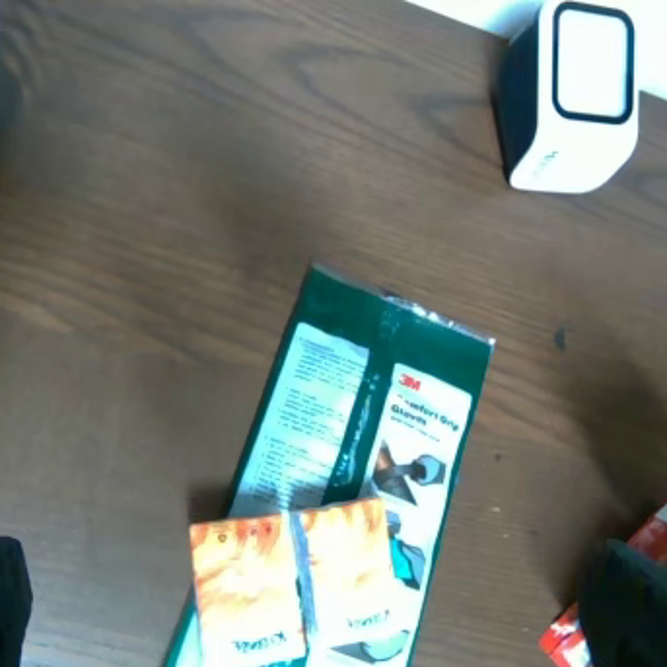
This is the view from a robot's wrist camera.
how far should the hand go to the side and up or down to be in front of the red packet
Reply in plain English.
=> 16.8 centimetres to the right and 27.6 centimetres down to line up with the red packet.
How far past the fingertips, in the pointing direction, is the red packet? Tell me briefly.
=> Around 21.2 centimetres forward.
